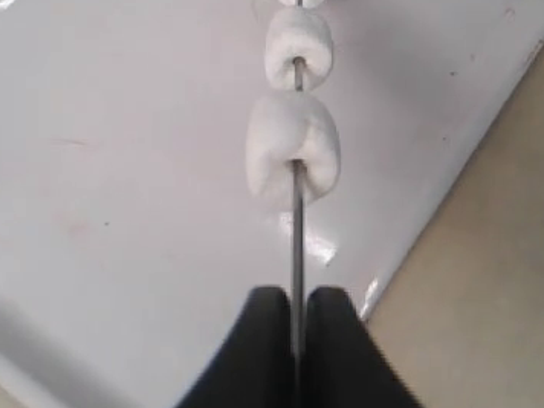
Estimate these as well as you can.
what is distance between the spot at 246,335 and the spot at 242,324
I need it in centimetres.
Close to 0.4 centimetres.
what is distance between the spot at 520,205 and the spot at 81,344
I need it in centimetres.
Close to 15.1 centimetres.
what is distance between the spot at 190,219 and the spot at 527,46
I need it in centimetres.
Close to 14.2 centimetres.
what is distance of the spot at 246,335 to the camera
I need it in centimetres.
Close to 10.0 centimetres.
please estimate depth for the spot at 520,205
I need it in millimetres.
It's 259 millimetres away.
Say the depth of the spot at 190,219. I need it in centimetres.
Around 25.4 centimetres.
